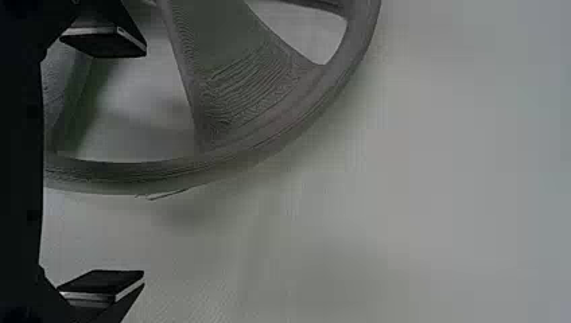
Relative to the camera, the surface at column 532, row 117 sits at a depth of 0.25 meters.
Measured from the camera, the surface at column 371, row 30 is 0.18 meters away.
From the viewpoint of this photo, the surface at column 306, row 89 is 0.17 meters away.
The surface at column 279, row 120 sits 0.16 meters from the camera.
Relative to the camera, the surface at column 73, row 57 sits at a depth of 0.16 meters.
From the viewpoint of this photo, the surface at column 410, row 109 is 0.23 meters away.
The surface at column 248, row 171 sits 0.19 meters from the camera.
